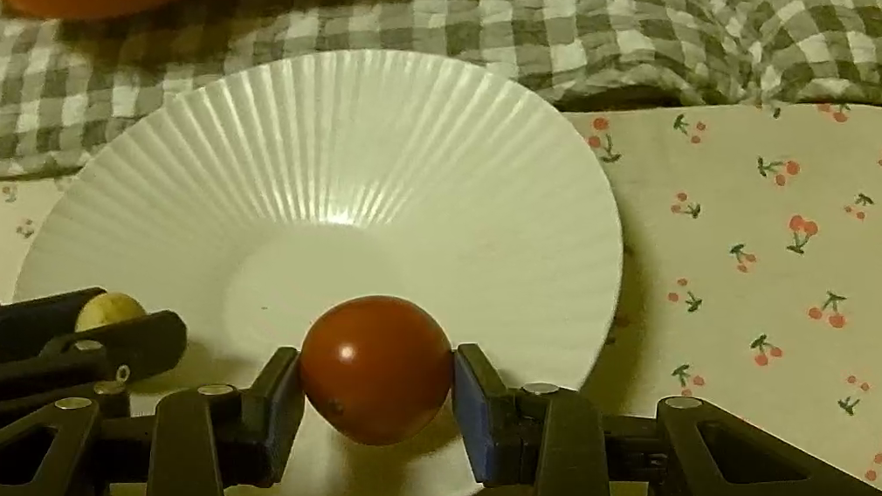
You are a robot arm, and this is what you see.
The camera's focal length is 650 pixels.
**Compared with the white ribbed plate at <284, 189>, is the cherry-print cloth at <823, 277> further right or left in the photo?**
right

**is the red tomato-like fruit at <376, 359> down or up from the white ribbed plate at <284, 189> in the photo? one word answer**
down

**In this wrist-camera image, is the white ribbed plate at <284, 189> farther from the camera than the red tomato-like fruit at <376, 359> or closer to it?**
farther

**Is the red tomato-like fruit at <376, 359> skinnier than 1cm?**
No

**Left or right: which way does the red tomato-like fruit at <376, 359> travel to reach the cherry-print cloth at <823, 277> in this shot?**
right

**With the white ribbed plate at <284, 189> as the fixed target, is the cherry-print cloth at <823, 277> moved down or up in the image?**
up

